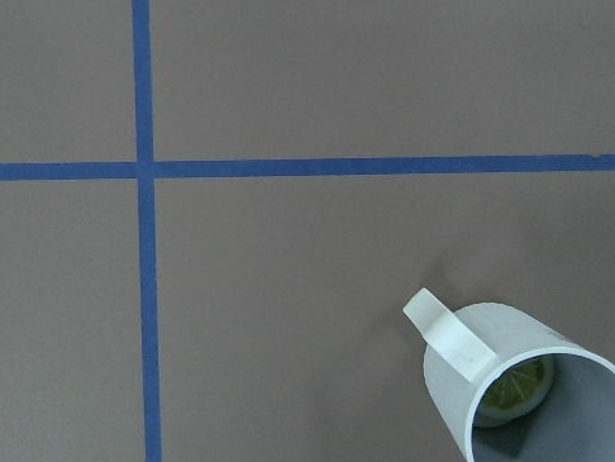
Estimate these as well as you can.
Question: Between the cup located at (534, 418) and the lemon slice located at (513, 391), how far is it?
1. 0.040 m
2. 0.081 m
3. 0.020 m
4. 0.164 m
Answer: 3.

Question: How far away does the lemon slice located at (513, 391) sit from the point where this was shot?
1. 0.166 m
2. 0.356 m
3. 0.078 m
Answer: 2.

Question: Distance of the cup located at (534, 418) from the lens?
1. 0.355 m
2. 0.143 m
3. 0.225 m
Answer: 1.

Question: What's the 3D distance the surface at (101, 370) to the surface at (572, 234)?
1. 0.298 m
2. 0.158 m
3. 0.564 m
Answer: 1.

